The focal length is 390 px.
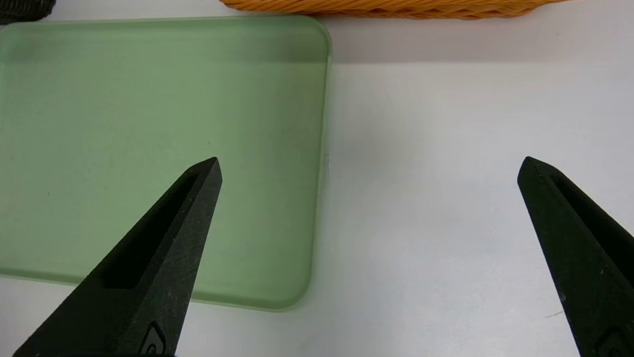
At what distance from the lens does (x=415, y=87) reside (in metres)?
0.347

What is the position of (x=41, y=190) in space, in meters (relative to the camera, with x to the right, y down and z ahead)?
(-0.286, 0.012, 0.417)

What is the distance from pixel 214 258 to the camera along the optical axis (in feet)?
1.196

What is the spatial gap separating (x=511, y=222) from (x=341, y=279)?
0.492 feet

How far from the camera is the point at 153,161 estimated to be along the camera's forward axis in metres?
0.392

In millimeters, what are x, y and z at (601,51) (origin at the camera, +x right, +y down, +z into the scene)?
(238, -107, 316)

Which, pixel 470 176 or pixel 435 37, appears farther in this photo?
pixel 435 37

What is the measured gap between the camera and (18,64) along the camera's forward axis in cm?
44.5

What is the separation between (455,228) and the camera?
1.055 ft

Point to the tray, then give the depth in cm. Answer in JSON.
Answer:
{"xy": [128, 149], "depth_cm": 40.0}

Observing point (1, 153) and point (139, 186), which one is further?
point (1, 153)

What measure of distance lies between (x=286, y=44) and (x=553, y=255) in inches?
13.05

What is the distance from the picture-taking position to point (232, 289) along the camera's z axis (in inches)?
14.03

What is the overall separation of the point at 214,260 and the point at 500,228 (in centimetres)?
25.4

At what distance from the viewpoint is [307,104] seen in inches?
14.38

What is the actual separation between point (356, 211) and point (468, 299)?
0.387 feet

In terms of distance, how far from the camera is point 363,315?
328 mm

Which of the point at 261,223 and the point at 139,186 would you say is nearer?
the point at 261,223
